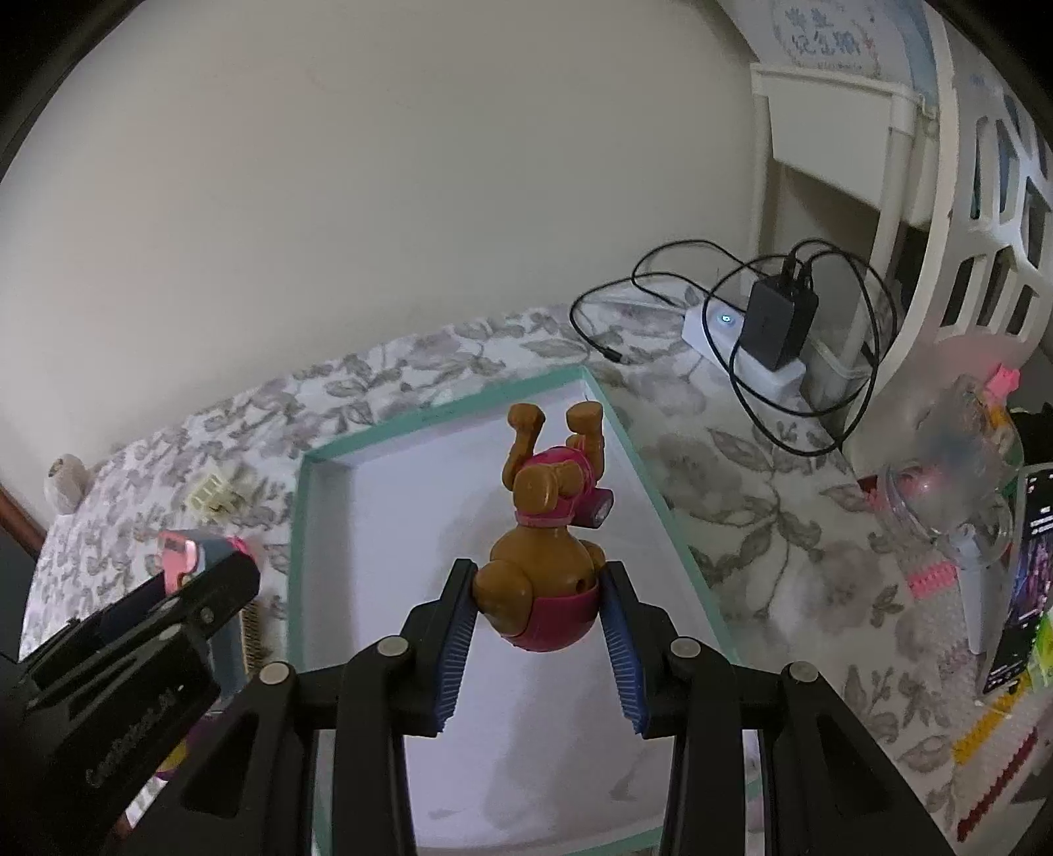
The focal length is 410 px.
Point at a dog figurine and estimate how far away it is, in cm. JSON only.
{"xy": [535, 590], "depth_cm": 10.5}
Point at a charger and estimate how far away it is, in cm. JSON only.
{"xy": [780, 310], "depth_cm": 22.6}
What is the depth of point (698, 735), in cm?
5.1
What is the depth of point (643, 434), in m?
0.279
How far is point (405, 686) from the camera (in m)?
0.068
